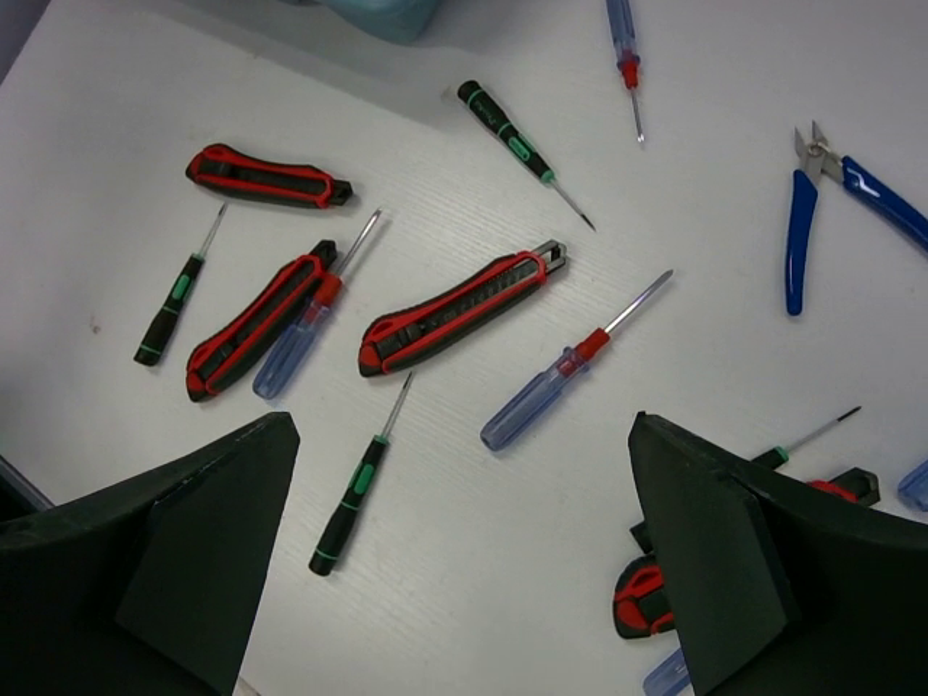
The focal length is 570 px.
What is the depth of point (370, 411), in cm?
39.9
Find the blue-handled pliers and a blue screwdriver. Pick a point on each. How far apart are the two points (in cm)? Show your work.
Blue-handled pliers: pixel (817, 158), depth ≈ 34.3 cm
Blue screwdriver: pixel (545, 387), depth ≈ 35.3 cm
Difference in the image plane ≈ 21.5 cm
Depth difference = 35.3 - 34.3 = 1.0 cm
Straight-line distance = sqrt(difference in the image plane^2 + depth difference^2) = sqrt(21.5^2 + 1.0^2) = 21.5 cm
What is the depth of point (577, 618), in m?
0.34
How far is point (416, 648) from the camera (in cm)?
35.9
